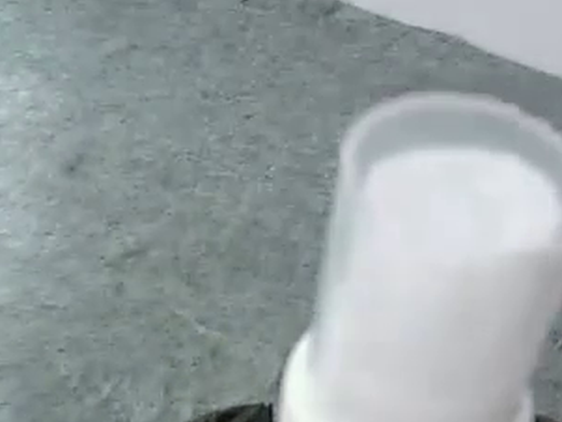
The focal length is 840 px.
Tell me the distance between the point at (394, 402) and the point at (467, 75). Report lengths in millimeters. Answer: About 422 millimeters.
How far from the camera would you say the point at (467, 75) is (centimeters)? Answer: It's roughly 48.9 centimeters from the lens.
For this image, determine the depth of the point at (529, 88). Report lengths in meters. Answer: About 0.476 meters from the camera.
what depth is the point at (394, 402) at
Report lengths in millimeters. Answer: Roughly 91 millimeters from the viewpoint.
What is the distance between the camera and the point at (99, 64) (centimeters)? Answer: That's 53.8 centimeters.
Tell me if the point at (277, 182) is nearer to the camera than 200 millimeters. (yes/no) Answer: No.
